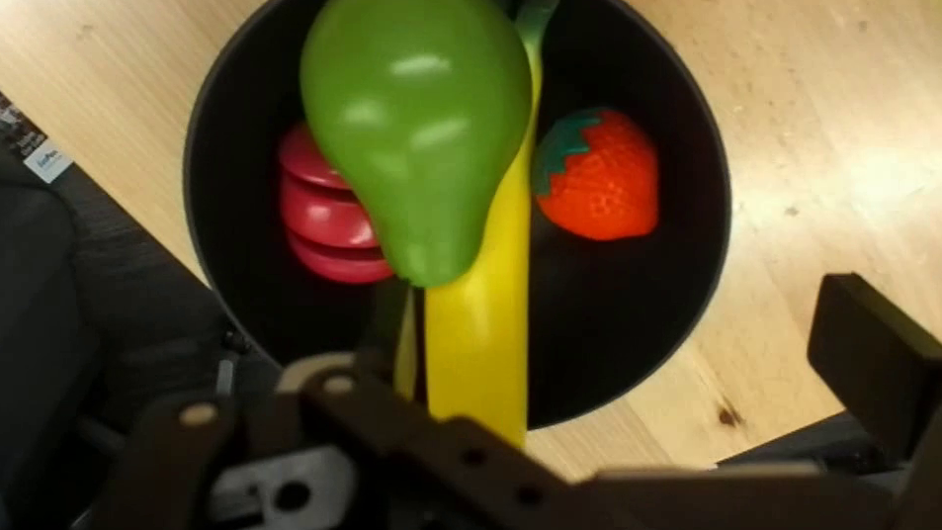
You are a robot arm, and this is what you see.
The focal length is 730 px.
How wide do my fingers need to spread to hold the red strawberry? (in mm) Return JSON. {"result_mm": 42}
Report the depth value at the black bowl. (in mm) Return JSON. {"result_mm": 273}
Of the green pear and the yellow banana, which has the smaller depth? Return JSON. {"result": "green pear"}
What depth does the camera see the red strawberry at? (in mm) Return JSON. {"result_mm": 238}
